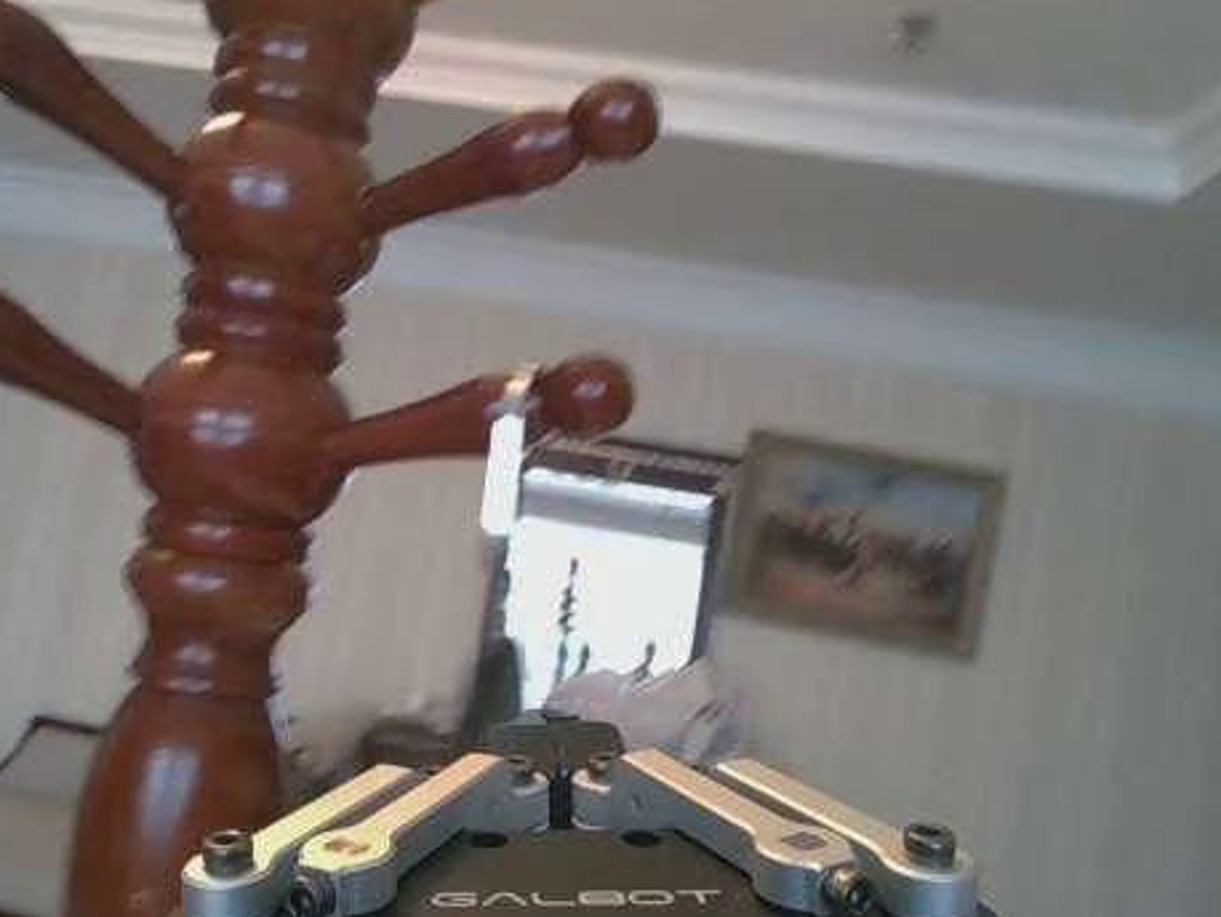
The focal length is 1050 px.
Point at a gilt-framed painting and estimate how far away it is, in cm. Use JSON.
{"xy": [851, 539], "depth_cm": 335.7}
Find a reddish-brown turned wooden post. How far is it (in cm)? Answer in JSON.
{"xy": [243, 433], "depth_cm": 37.8}
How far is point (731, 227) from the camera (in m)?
3.102
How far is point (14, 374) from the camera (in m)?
0.338
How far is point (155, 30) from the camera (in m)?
2.664
